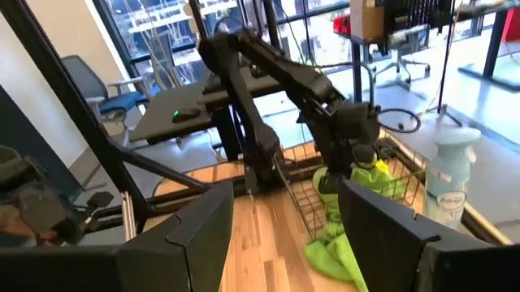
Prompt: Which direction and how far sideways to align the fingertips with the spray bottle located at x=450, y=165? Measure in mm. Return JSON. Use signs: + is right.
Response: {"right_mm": 270}

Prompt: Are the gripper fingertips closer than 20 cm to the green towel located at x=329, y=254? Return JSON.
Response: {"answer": false}

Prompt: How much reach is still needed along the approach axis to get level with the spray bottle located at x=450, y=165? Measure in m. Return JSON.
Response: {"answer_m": 0.266}

